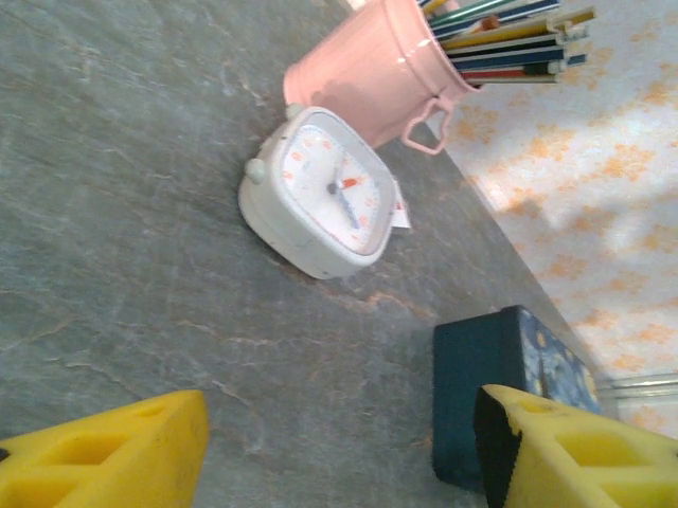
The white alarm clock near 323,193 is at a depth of 0.246 m.
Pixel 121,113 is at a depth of 0.207 m.
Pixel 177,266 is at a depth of 0.204 m.
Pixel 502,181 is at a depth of 0.562 m.
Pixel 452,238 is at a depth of 0.450 m.
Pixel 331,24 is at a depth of 0.398 m.
